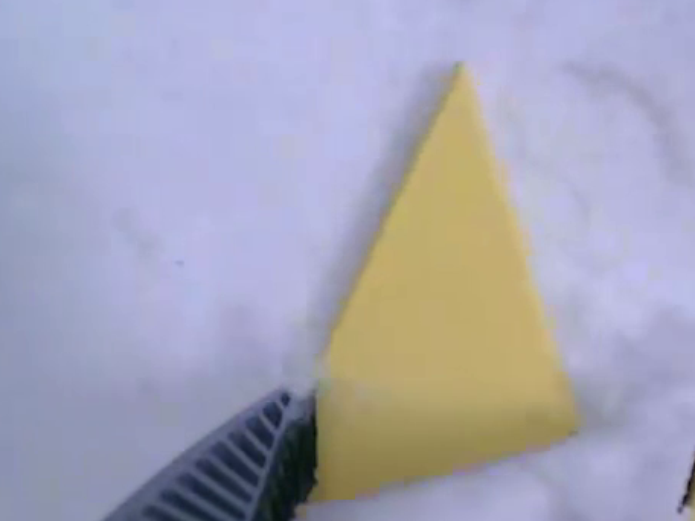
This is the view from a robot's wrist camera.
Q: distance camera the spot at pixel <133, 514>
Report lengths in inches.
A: The depth is 3.7 inches.
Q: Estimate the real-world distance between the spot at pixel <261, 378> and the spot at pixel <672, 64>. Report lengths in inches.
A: Approximately 3.3 inches.
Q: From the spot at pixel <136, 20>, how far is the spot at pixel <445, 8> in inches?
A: They're about 1.8 inches apart.
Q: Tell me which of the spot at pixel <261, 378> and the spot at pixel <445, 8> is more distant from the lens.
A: My answer is the spot at pixel <261, 378>.
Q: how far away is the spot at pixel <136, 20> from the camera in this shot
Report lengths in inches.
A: Looks like 4.1 inches.
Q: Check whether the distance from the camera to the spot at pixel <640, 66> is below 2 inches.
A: No
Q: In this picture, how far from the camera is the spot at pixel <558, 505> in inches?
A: Looks like 5.1 inches.
